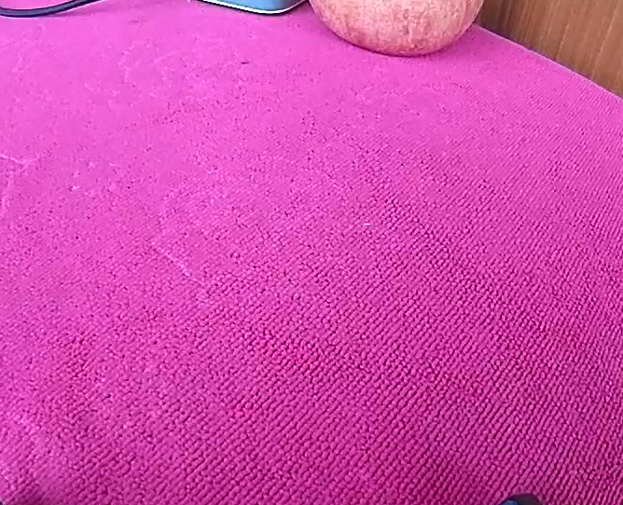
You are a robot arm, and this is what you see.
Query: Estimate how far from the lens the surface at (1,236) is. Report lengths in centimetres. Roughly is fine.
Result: 16
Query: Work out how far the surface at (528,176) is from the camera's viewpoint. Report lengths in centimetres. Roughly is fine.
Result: 20
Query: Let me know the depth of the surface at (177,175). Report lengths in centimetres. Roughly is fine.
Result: 18
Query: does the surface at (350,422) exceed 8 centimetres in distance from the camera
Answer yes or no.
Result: Yes.
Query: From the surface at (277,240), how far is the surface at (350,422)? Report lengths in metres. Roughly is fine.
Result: 0.06
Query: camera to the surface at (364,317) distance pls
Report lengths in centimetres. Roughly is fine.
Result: 15
